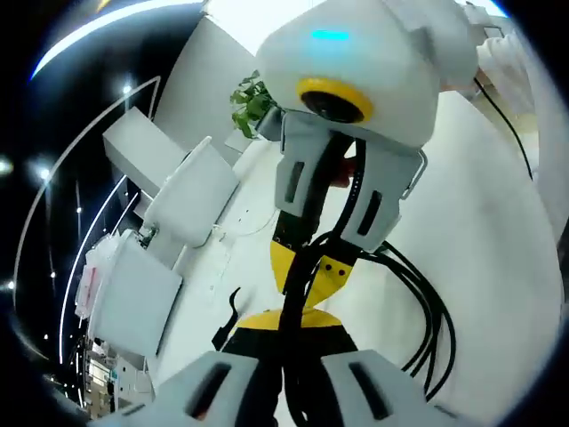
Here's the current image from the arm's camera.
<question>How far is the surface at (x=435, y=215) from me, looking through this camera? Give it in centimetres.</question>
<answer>16.7 cm.</answer>
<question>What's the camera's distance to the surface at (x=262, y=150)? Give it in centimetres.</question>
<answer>86.6 cm.</answer>
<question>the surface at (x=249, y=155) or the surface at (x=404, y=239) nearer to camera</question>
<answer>The surface at (x=404, y=239).</answer>
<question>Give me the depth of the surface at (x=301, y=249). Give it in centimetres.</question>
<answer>12.5 cm.</answer>
